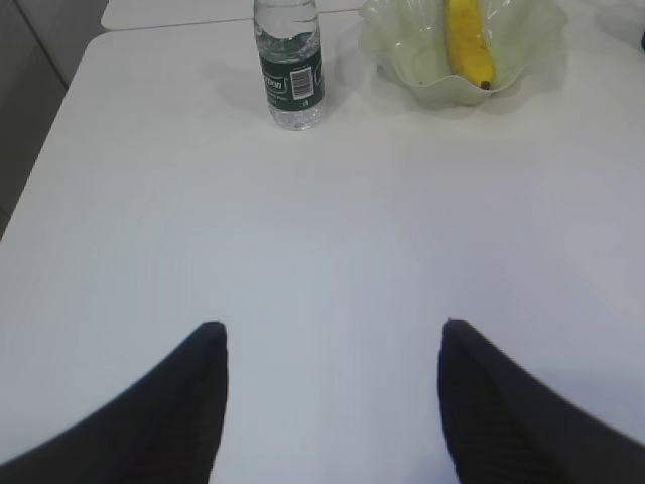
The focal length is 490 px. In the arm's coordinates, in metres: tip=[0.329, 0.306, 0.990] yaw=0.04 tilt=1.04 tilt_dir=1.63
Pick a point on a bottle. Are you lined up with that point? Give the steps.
Bottle: at (287, 29)
Spot straight below the gripper: below the image
Offset right in the image ≈ -0.039 m
Offset up in the image ≈ 0.351 m
Image right, in the arm's axes = (cos(yaw), sin(yaw)) = (cos(0.04), sin(0.04)) = (0.999, 0.040)
Image up, in the arm's axes = (-sin(yaw), cos(yaw)) = (-0.040, 0.999)
Move = offset right × image right + offset up × image up = -0.039 × (0.999, 0.040) + 0.351 × (-0.040, 0.999) = (-0.053, 0.349) m
Target = tip + move = (0.329, 0.306) + (-0.053, 0.349) = (0.276, 0.655) m
Length of the move = √((-0.053)² + 0.349²) = 0.353 m
Lined up (within 0.02 m)? 0.353 ≥ 0.02, so no
